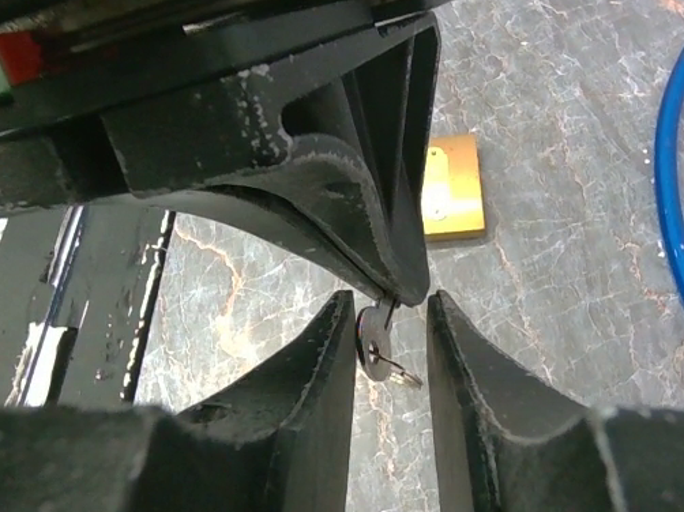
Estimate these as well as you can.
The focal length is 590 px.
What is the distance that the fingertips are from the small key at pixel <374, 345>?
0.014 metres
